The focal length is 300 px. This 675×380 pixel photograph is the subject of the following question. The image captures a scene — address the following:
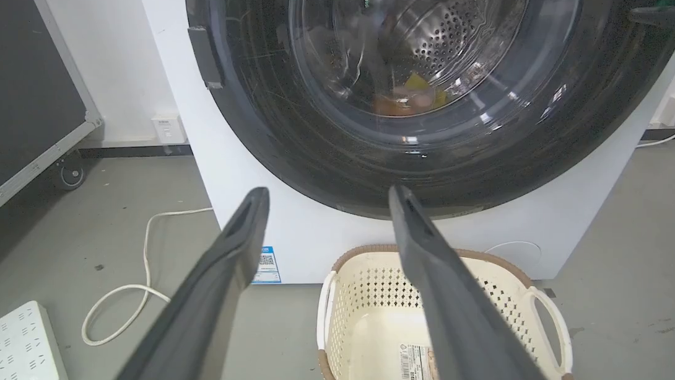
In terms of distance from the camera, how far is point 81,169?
981 millimetres

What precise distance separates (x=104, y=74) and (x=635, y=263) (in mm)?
1501

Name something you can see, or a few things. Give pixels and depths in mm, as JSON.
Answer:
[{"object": "black wheeled case", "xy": [0, 85], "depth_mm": 679}, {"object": "door", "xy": [261, 115], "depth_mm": 353}]

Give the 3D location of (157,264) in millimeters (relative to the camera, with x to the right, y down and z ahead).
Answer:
(-424, 176, 706)

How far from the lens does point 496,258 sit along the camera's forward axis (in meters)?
0.482

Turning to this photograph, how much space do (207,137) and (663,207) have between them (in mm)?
1085

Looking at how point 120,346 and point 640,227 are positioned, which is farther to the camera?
point 640,227

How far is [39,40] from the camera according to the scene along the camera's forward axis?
770 mm

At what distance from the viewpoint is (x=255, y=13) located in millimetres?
300

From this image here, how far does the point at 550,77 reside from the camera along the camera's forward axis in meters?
0.344

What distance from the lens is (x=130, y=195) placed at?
0.925m

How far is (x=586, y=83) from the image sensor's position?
32.0 centimetres

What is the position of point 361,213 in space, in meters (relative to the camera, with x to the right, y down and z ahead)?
(0.034, 0.034, 0.430)

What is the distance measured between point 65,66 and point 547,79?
3.995ft

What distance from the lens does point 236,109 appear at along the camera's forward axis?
346 mm

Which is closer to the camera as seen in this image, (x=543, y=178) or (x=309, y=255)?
(x=543, y=178)

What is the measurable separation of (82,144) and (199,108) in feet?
3.387

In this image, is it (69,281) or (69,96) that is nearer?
(69,281)
